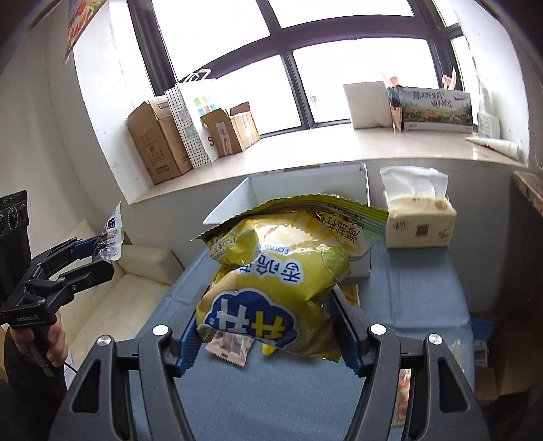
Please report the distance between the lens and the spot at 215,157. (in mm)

862

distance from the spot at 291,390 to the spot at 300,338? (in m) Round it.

0.20

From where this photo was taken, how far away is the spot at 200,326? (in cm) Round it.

8

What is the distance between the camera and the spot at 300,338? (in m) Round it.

0.08

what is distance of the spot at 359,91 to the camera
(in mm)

558

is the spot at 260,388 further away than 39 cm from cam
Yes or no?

no

